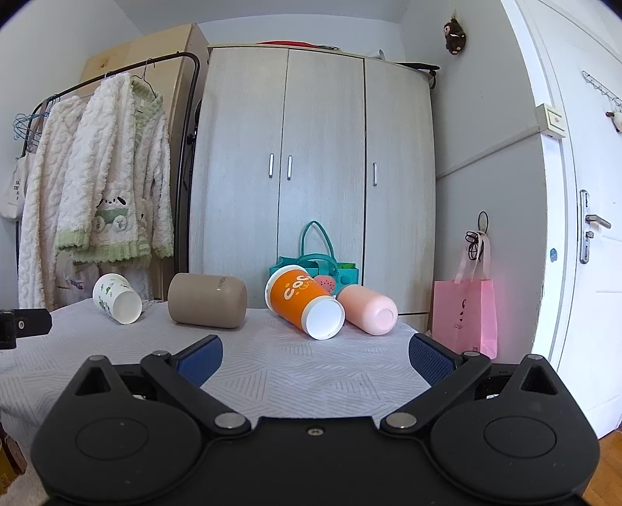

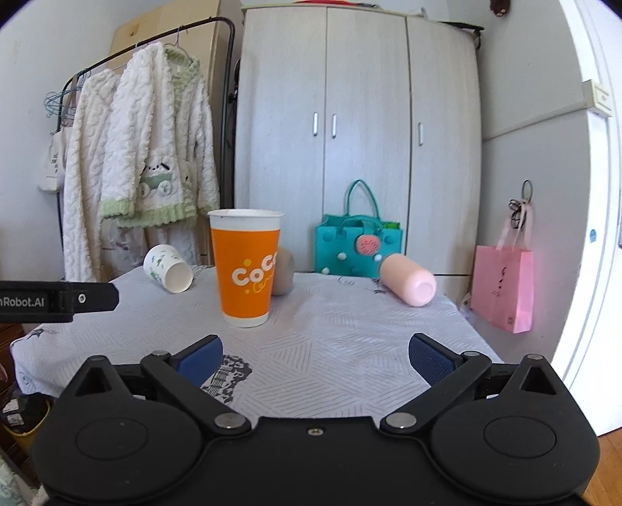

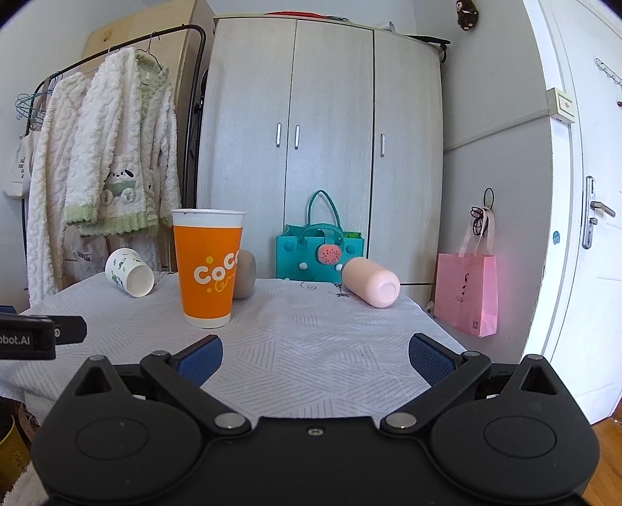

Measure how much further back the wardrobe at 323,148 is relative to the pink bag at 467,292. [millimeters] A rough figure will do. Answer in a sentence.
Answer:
Subtracting the depth of the pink bag at 467,292 from that of the wardrobe at 323,148 gives 193 mm.
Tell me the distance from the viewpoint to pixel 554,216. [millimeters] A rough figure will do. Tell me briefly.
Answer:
Looking through the camera, pixel 554,216 is about 585 mm away.
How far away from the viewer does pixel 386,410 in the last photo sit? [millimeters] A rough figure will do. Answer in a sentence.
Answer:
Along the camera's viewing axis, pixel 386,410 in the last photo is 203 mm out.
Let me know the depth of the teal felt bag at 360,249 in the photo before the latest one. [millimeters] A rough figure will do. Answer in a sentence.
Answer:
The depth of the teal felt bag at 360,249 in the photo before the latest one is 957 mm.
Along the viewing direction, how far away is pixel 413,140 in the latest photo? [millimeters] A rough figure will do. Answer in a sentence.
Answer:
Measured from the camera, pixel 413,140 in the latest photo is 1144 mm away.
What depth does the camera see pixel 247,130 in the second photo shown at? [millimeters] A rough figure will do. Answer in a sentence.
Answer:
The image puts pixel 247,130 in the second photo shown at a depth of 1043 mm.
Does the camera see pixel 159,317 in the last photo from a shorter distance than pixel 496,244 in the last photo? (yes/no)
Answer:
Yes
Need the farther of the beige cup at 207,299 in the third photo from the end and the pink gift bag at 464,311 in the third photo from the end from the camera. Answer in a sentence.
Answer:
Between the beige cup at 207,299 in the third photo from the end and the pink gift bag at 464,311 in the third photo from the end, the more distant from the lens is the pink gift bag.
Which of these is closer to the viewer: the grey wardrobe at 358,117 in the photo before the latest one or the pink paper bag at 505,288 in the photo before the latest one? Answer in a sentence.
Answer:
Comparing the grey wardrobe at 358,117 in the photo before the latest one and the pink paper bag at 505,288 in the photo before the latest one, the smaller distance from the camera belongs to the pink paper bag.
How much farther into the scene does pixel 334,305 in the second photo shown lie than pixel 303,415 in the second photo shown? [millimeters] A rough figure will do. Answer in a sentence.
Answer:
Along the optical axis, pixel 334,305 in the second photo shown is offset behind pixel 303,415 in the second photo shown by 214 mm.
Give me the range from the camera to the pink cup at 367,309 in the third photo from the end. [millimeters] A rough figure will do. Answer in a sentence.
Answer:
The camera's distance to the pink cup at 367,309 in the third photo from the end comes out to 405 mm.
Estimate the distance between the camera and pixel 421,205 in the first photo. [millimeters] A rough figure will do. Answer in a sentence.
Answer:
Pixel 421,205 in the first photo sits 1229 mm from the camera.
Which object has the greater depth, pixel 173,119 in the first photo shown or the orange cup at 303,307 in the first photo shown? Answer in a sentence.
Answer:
Looking at pixel 173,119 in the first photo shown and the orange cup at 303,307 in the first photo shown, the one further back is pixel 173,119 in the first photo shown.
